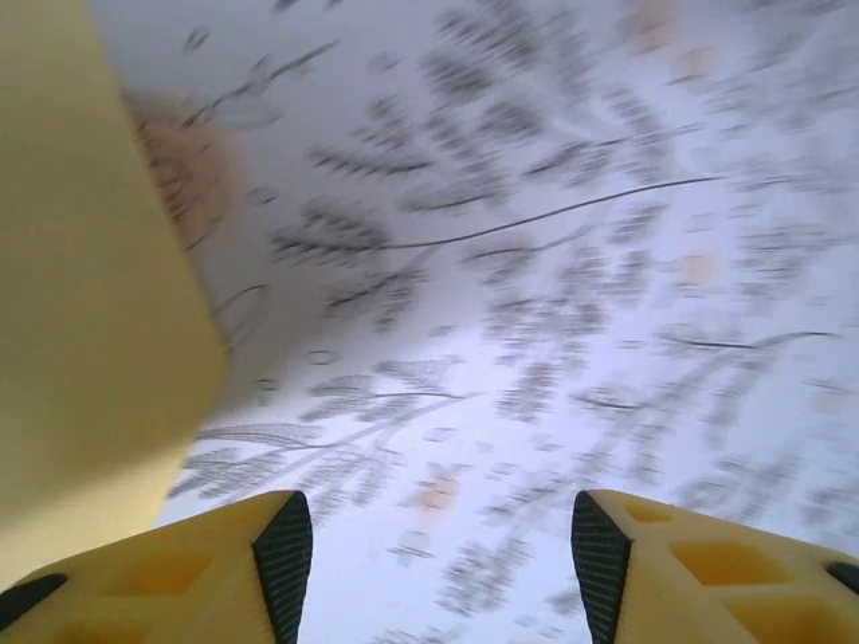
Question: The gripper needs to line up with the paper seen at (81, 309); what side-to-side move does that take?
Answer: left: 7.0 centimeters

Question: How far does the arm still need to advance before the fingertips are even with the paper seen at (81, 309)?
Answer: approx. 2.1 centimeters

